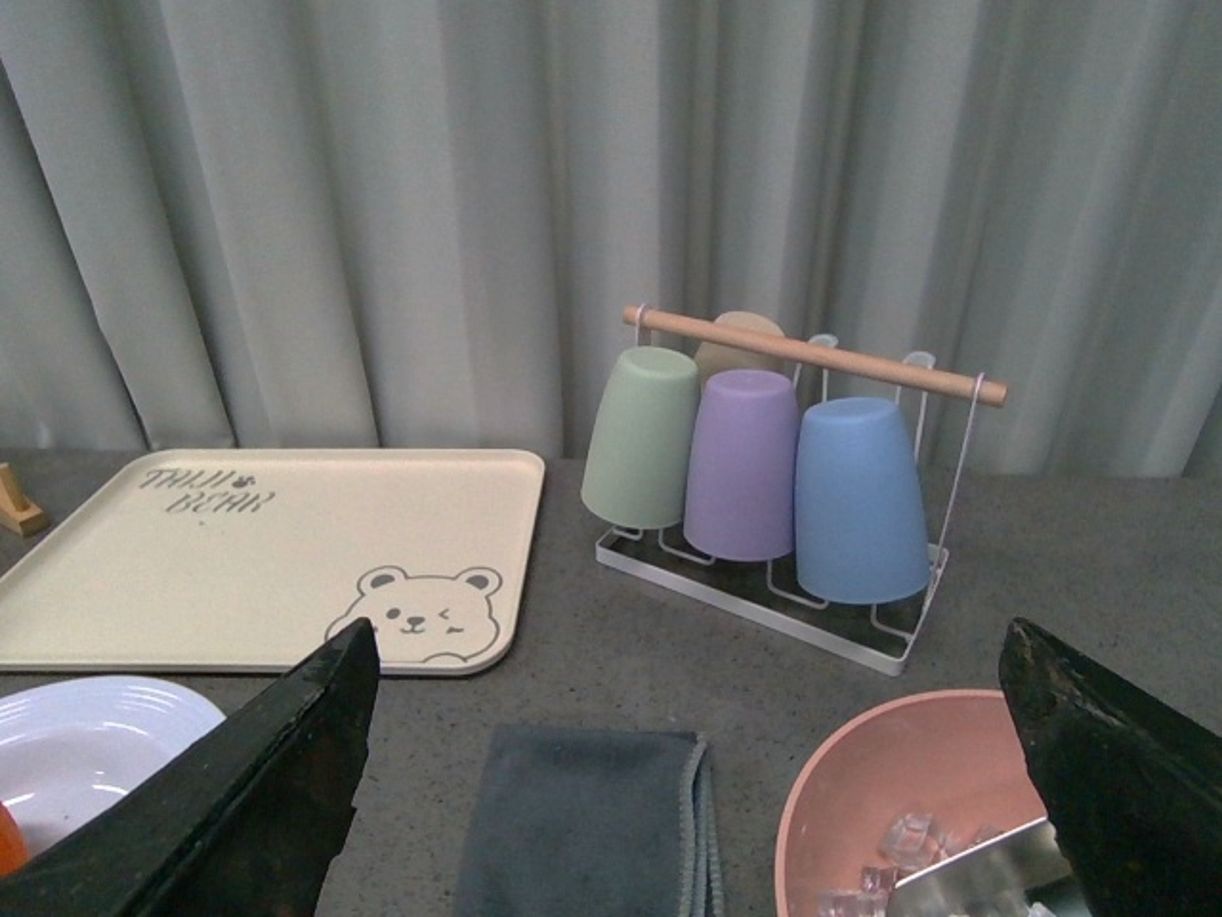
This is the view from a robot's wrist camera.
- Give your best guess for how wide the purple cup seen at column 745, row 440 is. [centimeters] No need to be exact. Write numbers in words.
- Six centimetres
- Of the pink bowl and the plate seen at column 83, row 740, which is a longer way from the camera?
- The plate
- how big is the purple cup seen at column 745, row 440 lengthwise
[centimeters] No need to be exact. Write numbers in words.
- Twelve centimetres
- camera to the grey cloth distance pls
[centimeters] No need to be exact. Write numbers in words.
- Thirty-eight centimetres
